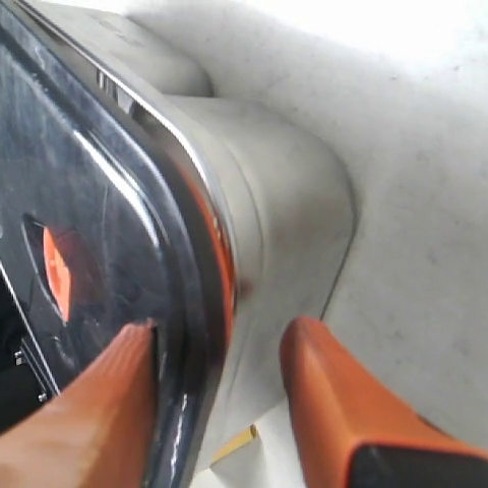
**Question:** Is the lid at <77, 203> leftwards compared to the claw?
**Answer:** yes

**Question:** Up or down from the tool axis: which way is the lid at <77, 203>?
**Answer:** up

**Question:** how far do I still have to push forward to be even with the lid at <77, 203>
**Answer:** 3.6 cm

